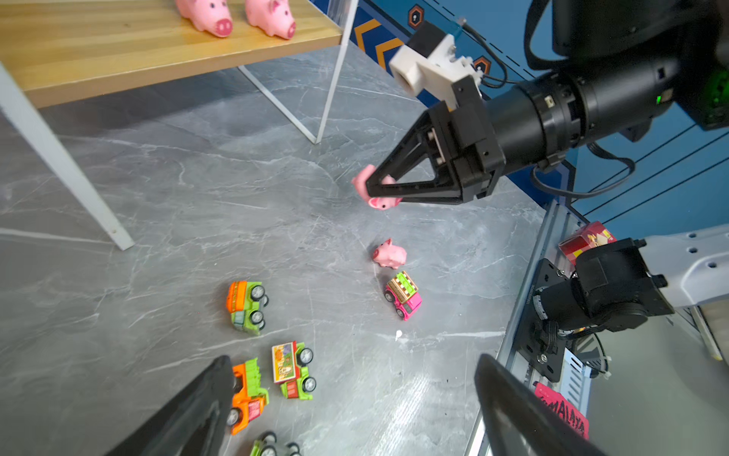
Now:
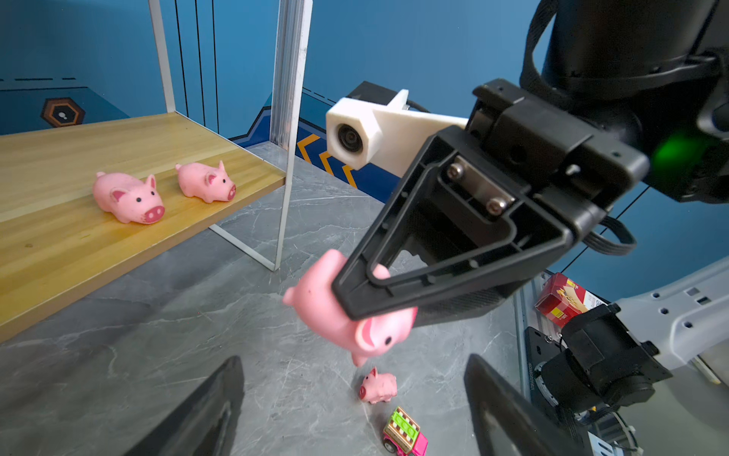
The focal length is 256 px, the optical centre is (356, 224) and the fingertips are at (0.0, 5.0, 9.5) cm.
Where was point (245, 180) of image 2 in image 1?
[304, 26]
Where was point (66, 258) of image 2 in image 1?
[154, 43]
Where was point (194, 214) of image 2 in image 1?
[257, 41]
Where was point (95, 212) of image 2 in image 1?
[175, 15]
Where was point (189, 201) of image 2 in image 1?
[252, 29]
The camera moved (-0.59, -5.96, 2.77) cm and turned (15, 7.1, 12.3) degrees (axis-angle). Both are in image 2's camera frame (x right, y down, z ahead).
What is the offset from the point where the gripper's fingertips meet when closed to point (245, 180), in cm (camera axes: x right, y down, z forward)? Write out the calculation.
Same point in image 1: (304, 26)
Lens distortion: small, but non-square pixels can throw off triangulation
Estimated depth ≈ 27.9 cm
Right of the camera ≈ -12.1 cm
Down from the camera ≈ -4.5 cm
From the fingertips = (right, down, depth) - fingertips = (-12.1, -4.5, 27.9) - (0.0, 5.0, 9.5) = (-12.1, -9.5, 18.4) cm
Between the fingers? no
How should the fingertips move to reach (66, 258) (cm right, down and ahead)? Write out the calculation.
Same point in image 1: (154, 43)
Lens distortion: small, but non-square pixels can throw off triangulation
Estimated depth ≈ 16.4 cm
Right of the camera = (x - centre x) × depth / focal length = (66 - 356) × 16.4 / 256 = -18.6 cm
Down from the camera = (y - centre y) × depth / focal length = (258 - 224) × 16.4 / 256 = 2.2 cm
From the fingertips = (right, down, depth) - fingertips = (-18.6, 2.2, 16.4) - (0.0, 5.0, 9.5) = (-18.6, -2.8, 6.9) cm
Between the fingers? no
